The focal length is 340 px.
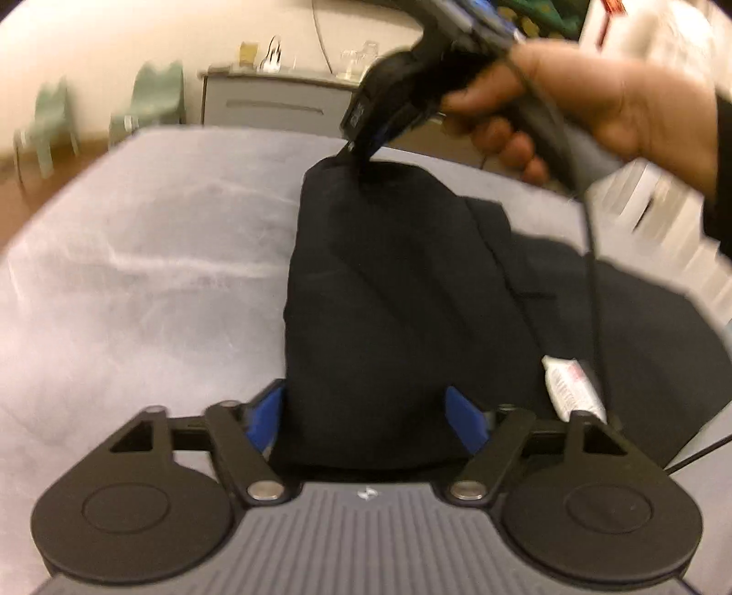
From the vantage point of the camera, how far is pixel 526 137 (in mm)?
198

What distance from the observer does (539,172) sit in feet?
0.674

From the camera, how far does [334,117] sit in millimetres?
1180

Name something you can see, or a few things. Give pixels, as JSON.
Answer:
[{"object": "white label", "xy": [571, 384]}, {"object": "thin cable", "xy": [594, 293]}, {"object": "black garment", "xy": [393, 293]}, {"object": "grey marble table", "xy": [151, 274]}]
